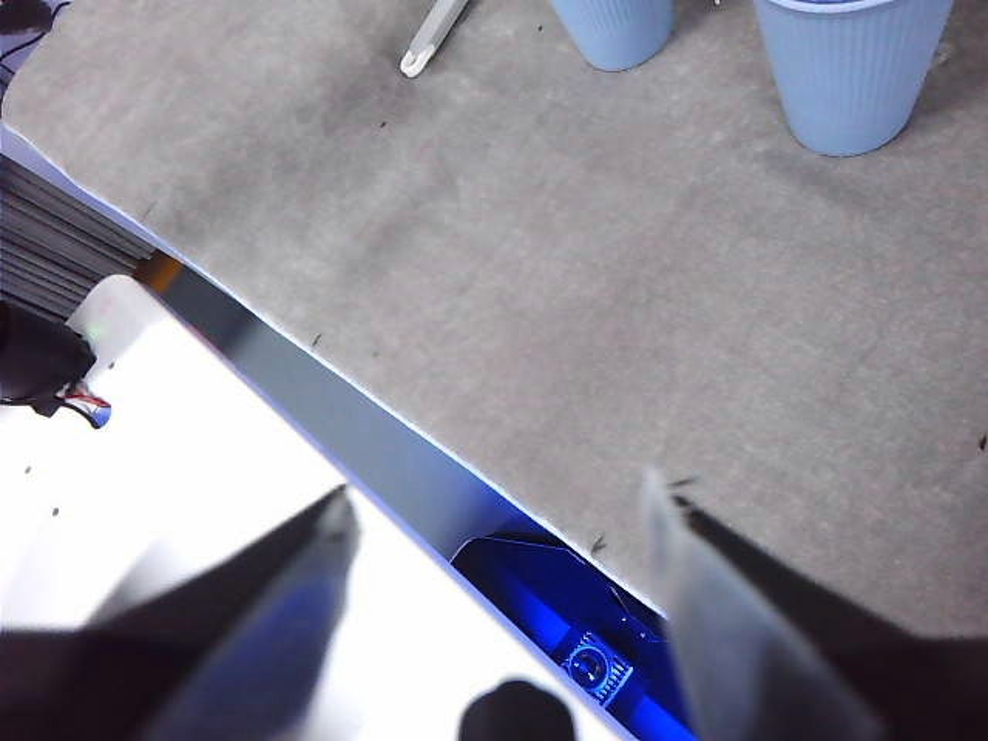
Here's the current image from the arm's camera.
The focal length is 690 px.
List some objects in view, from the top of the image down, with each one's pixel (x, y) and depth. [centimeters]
1. light blue plastic cup: [610, 34]; 38.4 cm
2. white plastic utensil handle: [419, 64]; 47.2 cm
3. light blue plastic cup: [849, 76]; 28.6 cm

